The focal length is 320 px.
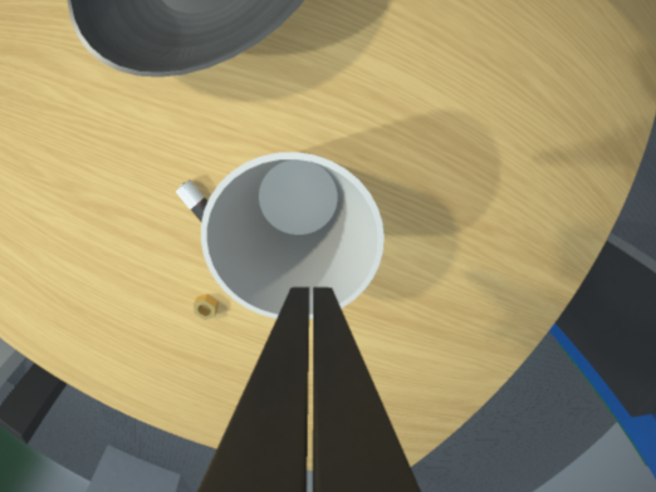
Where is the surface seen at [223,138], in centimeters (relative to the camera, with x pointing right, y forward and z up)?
(-7.3, 20.5, 7.5)

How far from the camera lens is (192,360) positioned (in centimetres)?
29.4

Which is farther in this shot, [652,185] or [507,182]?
[652,185]

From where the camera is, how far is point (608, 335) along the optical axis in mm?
728

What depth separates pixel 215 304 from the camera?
25.6 cm

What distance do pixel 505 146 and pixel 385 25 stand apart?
0.130 metres

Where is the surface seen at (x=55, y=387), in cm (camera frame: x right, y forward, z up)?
(-103.5, 82.2, -57.6)

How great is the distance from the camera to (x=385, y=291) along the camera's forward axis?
0.265 metres

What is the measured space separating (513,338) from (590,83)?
0.271 meters

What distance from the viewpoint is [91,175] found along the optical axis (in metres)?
0.208

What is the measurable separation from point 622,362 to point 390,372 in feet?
3.105

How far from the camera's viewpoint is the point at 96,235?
23.1cm

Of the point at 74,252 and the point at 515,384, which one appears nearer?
the point at 74,252

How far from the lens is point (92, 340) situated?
28.4cm

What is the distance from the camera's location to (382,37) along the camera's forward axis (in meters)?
0.181

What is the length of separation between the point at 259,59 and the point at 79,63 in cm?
15.5

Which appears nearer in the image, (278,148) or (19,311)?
(278,148)

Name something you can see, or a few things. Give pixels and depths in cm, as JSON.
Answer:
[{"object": "nut", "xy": [202, 309], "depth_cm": 26.2}, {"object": "bowl", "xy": [177, 20], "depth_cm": 16.2}, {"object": "battery", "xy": [192, 198], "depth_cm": 20.9}, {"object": "cup", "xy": [290, 231], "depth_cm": 23.3}]
